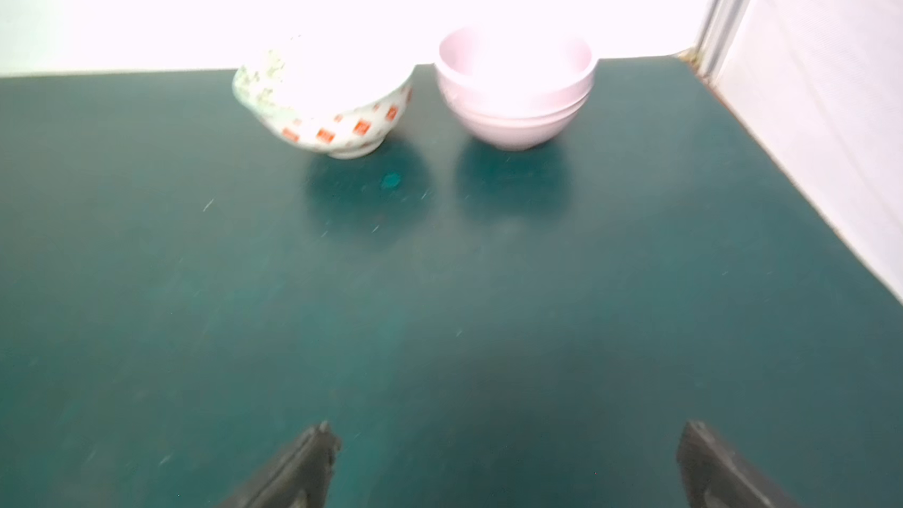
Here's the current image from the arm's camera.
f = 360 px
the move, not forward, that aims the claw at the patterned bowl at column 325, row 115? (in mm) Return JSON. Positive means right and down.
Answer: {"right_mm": -114, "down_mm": -54}
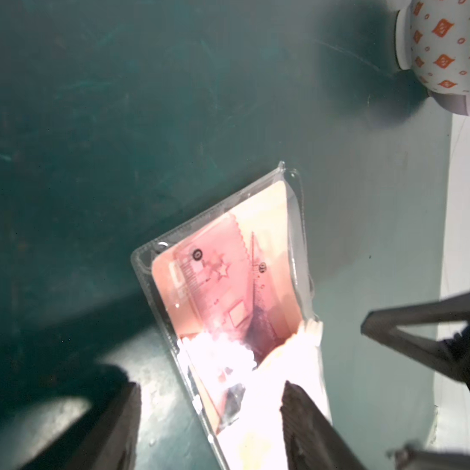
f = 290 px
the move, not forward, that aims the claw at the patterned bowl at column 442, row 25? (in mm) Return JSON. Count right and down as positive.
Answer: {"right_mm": 173, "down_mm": -127}
